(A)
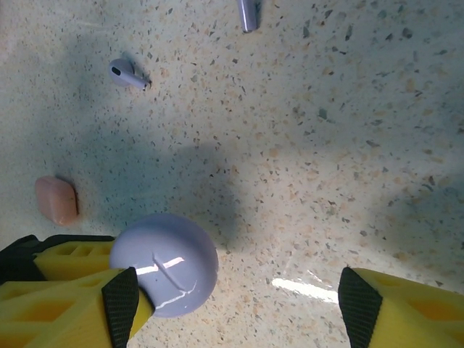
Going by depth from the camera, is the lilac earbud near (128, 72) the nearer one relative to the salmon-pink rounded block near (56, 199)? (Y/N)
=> Y
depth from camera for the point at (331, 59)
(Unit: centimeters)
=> 10.2
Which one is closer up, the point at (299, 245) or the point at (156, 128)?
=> point at (299, 245)
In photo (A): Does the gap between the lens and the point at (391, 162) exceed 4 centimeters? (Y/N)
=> Y
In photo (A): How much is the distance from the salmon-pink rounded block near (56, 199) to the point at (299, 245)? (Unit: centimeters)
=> 23.4
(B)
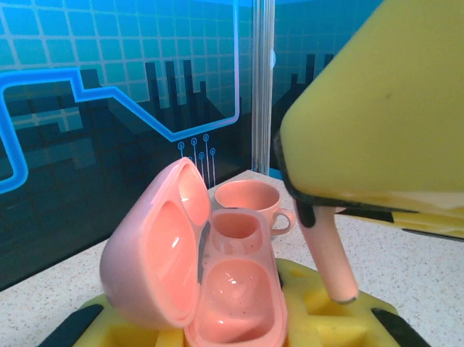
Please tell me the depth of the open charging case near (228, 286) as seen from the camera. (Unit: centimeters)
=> 6.8
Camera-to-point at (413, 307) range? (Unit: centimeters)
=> 36.5
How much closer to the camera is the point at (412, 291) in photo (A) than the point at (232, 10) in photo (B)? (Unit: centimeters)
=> 54.6
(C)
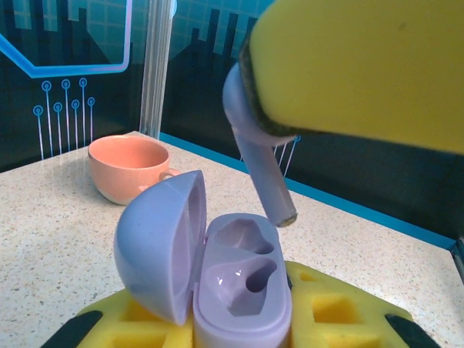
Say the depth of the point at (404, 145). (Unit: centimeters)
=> 56.2
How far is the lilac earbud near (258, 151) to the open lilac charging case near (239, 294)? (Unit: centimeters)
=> 3.4
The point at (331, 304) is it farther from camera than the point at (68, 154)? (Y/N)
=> N
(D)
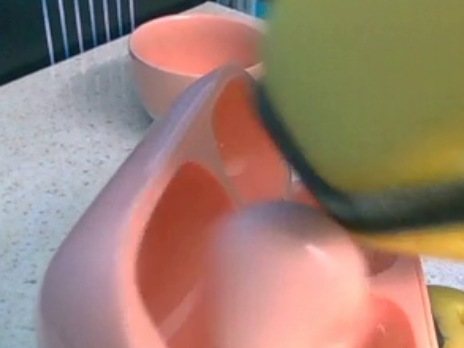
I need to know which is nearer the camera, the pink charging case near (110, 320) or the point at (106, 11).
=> pink charging case near (110, 320)
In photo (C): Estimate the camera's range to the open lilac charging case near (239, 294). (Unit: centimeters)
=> 6.6
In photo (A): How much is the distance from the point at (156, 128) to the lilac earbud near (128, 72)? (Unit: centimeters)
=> 3.6
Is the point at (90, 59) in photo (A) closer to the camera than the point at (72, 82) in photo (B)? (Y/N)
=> Y
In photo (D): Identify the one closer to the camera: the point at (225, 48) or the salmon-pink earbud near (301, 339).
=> salmon-pink earbud near (301, 339)
